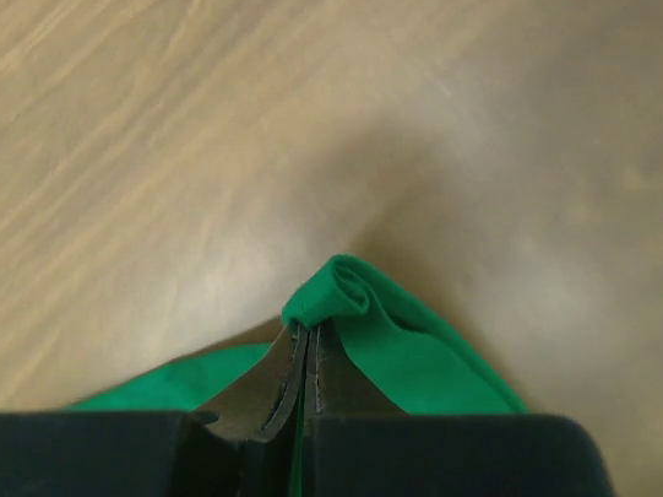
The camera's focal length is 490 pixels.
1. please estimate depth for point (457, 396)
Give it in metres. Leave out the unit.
0.211
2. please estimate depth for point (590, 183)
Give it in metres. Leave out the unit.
0.190
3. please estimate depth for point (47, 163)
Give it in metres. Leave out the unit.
0.216
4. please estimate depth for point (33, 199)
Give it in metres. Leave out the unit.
0.220
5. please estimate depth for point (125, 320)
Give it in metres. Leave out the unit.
0.223
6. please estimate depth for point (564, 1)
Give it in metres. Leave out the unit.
0.182
